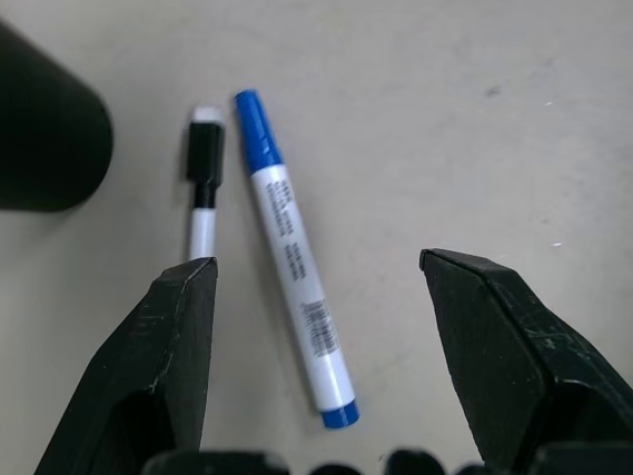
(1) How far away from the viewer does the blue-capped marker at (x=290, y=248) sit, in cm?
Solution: 16.5 centimeters
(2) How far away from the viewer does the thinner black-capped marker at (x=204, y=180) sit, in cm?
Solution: 16.9 centimeters
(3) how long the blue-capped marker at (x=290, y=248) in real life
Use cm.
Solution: 12.8 centimeters
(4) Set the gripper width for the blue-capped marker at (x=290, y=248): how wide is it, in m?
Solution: 0.014 meters
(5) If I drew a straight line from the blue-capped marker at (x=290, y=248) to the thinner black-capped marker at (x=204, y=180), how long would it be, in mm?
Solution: 42 millimeters
